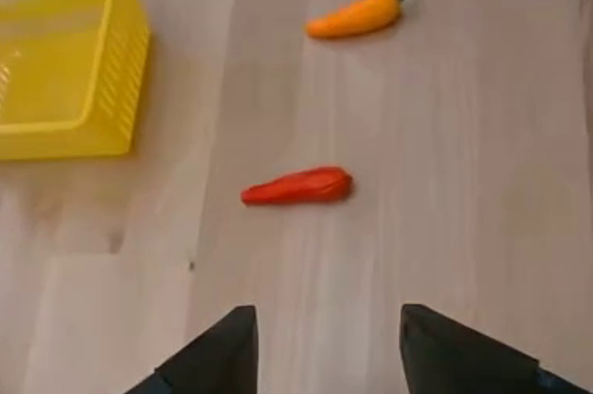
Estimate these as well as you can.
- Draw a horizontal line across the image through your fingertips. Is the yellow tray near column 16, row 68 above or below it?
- above
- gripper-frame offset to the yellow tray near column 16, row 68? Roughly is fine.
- 19 cm left / 5 cm up / 27 cm forward
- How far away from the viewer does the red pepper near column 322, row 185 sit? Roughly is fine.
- 25 cm
